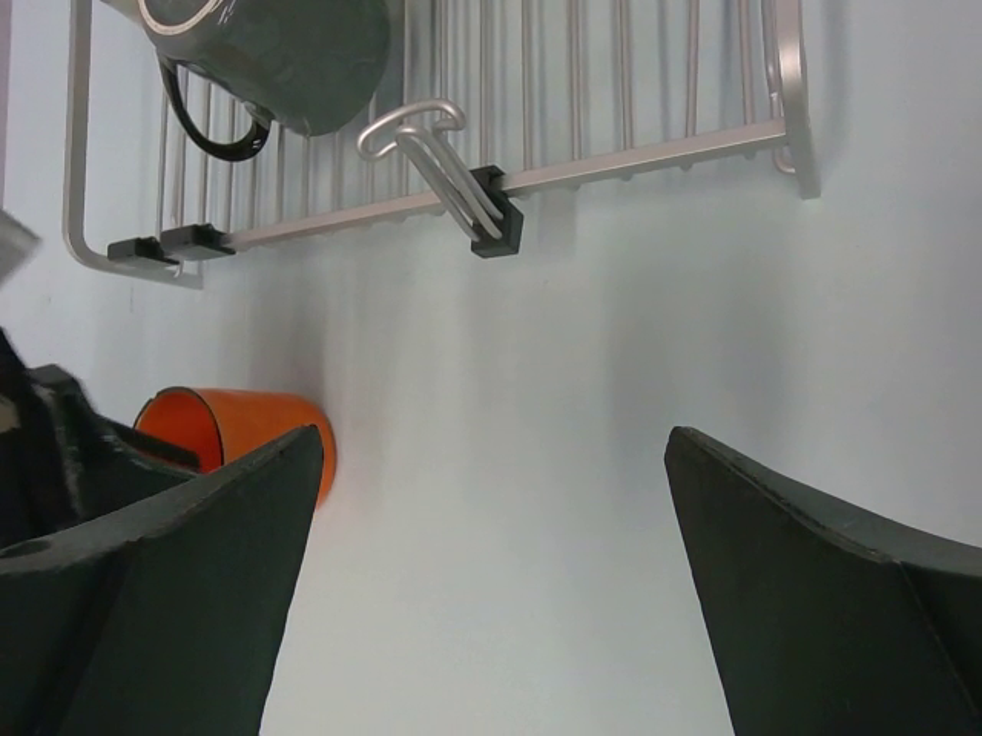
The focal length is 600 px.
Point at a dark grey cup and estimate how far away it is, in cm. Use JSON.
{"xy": [301, 60], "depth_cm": 28.2}
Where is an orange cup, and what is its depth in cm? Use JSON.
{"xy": [217, 422], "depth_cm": 31.3}
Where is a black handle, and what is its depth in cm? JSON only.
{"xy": [237, 152], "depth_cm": 34.0}
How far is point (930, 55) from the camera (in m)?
0.233
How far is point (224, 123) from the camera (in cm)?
44.8
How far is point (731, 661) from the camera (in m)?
0.110
